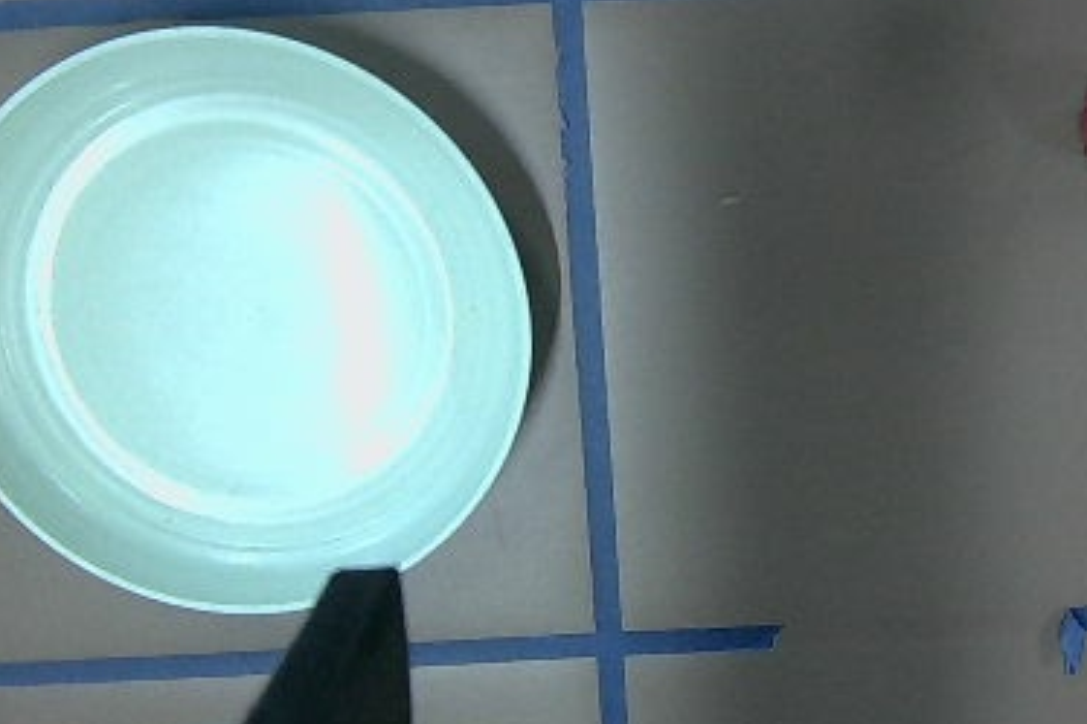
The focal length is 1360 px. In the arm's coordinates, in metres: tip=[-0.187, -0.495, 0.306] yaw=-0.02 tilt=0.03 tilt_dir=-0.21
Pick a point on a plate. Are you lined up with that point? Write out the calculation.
Plate: at (228, 292)
Where the gripper would land: (737, 195)
Error right in the image ~ -0.174 m
Error up in the image ~ -0.029 m
Image right, in the arm's axes = (cos(yaw), sin(yaw)) = (cos(-0.02), sin(-0.02)) = (1.000, -0.020)
Image up, in the arm's axes = (-sin(yaw), cos(yaw)) = (0.020, 1.000)
Move = error right * image right + error up * image up = -0.174 * (1.000, -0.020) + (-0.029) * (0.020, 1.000) = (-0.175, -0.026) m
Target = tip + move = (-0.187, -0.495) + (-0.175, -0.026) = (-0.362, -0.521) m
Distance to move = sqrt((-0.175)**2 + (-0.026)**2) = 0.177 m
Lined up (within 0.02 m)? 0.177 >= 0.02, so no
